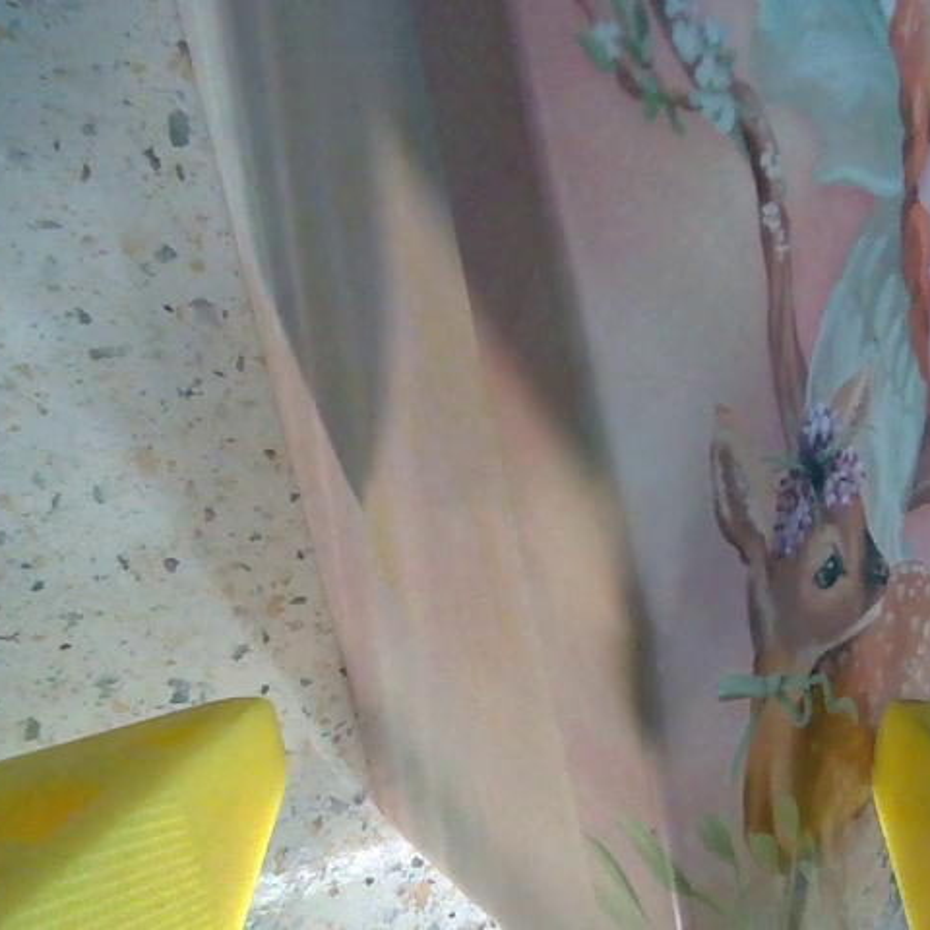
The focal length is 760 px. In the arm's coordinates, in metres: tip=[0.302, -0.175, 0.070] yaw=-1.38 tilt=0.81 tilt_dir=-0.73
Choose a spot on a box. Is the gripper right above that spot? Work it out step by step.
Box: at (725, 343)
Spot straight below the gripper: (573, 741)
Gap right in the picture ~ -0.003 m
Gap up in the picture ~ 0.045 m
Picture right, in the arm's axes = (cos(yaw), sin(yaw)) = (cos(-1.38), sin(-1.38)) = (0.190, -0.982)
Picture up, in the arm's axes = (-sin(yaw), cos(yaw)) = (0.982, 0.190)
Move = gap right * picture right + gap up * picture up = -0.003 * (0.190, -0.982) + 0.045 * (0.982, 0.190) = (0.044, 0.011) m
Goal = tip + move = (0.302, -0.175) + (0.044, 0.011) = (0.346, -0.164) m
Distance to move = sqrt(0.044**2 + 0.011**2) = 0.045 m
Lined up (within 0.02 m)? 0.045 >= 0.02, so no
